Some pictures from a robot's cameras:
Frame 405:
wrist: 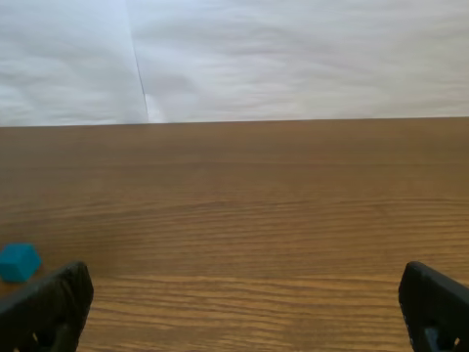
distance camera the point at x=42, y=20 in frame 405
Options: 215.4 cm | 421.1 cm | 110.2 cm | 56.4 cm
56.4 cm
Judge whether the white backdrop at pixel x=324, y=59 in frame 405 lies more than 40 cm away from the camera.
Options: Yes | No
Yes
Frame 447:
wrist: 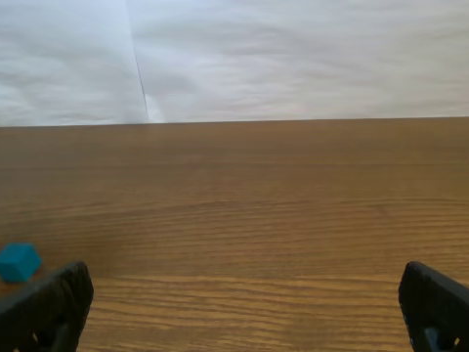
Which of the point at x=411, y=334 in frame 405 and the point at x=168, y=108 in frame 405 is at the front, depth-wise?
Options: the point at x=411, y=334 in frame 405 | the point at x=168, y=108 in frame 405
the point at x=411, y=334 in frame 405
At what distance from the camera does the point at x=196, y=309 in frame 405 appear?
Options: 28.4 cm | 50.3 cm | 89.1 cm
28.4 cm
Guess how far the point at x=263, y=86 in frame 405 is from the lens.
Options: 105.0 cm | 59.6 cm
59.6 cm
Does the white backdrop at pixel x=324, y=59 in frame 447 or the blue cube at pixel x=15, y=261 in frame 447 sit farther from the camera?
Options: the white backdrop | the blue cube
the white backdrop
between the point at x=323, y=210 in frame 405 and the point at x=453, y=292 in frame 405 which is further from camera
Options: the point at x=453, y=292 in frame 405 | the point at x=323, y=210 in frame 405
the point at x=323, y=210 in frame 405
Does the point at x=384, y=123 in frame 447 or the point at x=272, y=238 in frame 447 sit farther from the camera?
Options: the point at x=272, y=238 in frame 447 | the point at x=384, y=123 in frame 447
the point at x=384, y=123 in frame 447
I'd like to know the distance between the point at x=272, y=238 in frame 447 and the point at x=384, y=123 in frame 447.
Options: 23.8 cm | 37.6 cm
37.6 cm
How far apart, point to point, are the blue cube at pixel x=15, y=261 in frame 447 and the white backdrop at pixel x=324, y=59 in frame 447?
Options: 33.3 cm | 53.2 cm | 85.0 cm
53.2 cm
